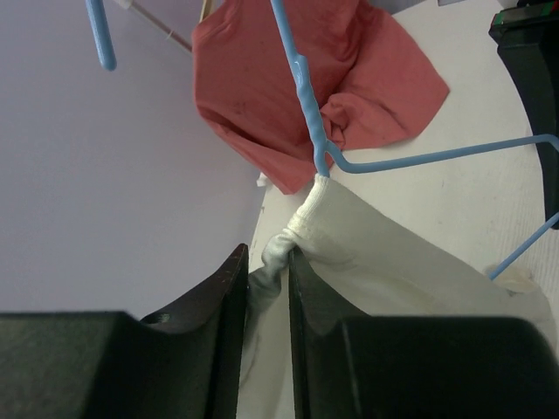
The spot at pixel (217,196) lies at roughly 0.78 m from the camera.
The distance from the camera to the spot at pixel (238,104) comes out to 0.57 m.
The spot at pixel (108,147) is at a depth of 0.63 m.
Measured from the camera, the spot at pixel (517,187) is 0.45 m away.
